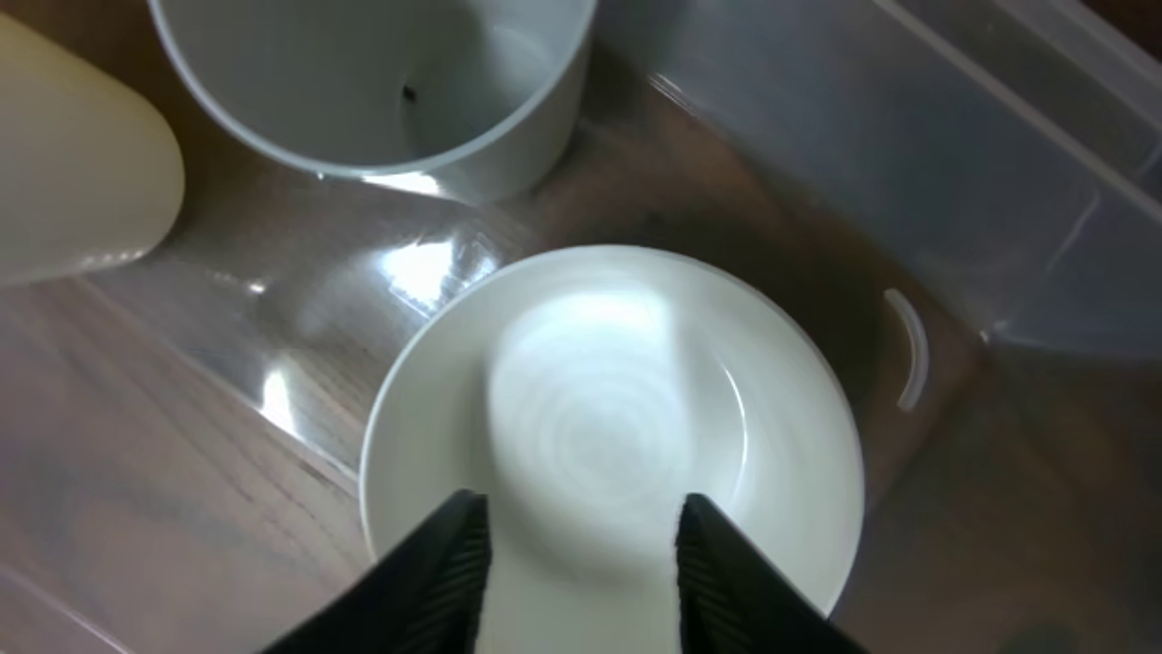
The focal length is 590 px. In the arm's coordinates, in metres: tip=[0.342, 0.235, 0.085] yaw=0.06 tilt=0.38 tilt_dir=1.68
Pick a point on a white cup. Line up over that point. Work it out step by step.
White cup: pixel (402, 93)
Going straight down, the gripper lands at: (582, 419)
Error right in the picture ≈ -0.057 m
Error up in the picture ≈ 0.102 m
Picture right, in the arm's axes = (cos(yaw), sin(yaw)) = (cos(0.06), sin(0.06)) = (0.998, 0.060)
Picture up, in the arm's axes = (-sin(yaw), cos(yaw)) = (-0.060, 0.998)
Move = error right * picture right + error up * picture up = -0.057 * (0.998, 0.060) + 0.102 * (-0.060, 0.998) = (-0.063, 0.098) m
Goal = tip + move = (0.342, 0.235) + (-0.063, 0.098) = (0.279, 0.333) m
Distance to move = sqrt((-0.063)^2 + 0.098^2) = 0.117 m
Lined up to begin with (within 0.02 m)? 0.117 >= 0.02, so no
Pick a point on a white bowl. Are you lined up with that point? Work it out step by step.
White bowl: pixel (610, 387)
Going straight down, the gripper lands at: (582, 419)
Error right in the picture ≈ 0.010 m
Error up in the picture ≈ 0.010 m
Picture right, in the arm's axes = (cos(yaw), sin(yaw)) = (cos(0.06), sin(0.06)) = (0.998, 0.060)
Picture up, in the arm's axes = (-sin(yaw), cos(yaw)) = (-0.060, 0.998)
Move = error right * picture right + error up * picture up = 0.010 * (0.998, 0.060) + 0.010 * (-0.060, 0.998) = (0.009, 0.011) m
Goal = tip + move = (0.342, 0.235) + (0.009, 0.011) = (0.351, 0.246) m
Distance to move = sqrt(0.009^2 + 0.011^2) = 0.014 m
Lined up (within 0.02 m)? 0.014 < 0.02, so yes
